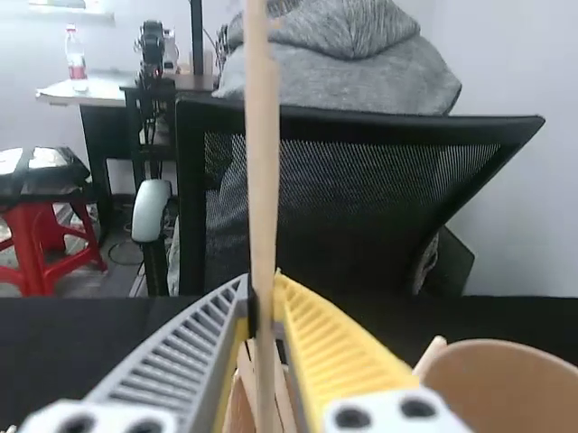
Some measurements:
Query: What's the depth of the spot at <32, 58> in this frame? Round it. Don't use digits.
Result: One hundred seventy-one centimetres.
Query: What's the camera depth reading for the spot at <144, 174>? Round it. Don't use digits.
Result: One hundred twenty-seven centimetres.
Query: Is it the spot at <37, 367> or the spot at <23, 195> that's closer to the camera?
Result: The spot at <37, 367>.
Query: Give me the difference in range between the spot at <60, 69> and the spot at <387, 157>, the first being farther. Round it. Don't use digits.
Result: One hundred twenty-four centimetres.
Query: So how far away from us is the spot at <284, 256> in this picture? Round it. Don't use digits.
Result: Sixty-one centimetres.
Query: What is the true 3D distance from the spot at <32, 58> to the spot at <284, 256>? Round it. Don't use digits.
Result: One hundred sixty-six centimetres.
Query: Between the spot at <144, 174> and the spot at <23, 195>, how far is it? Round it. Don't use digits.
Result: Thirty-seven centimetres.
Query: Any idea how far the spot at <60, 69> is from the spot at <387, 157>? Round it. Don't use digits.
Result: One hundred seventy-one centimetres.
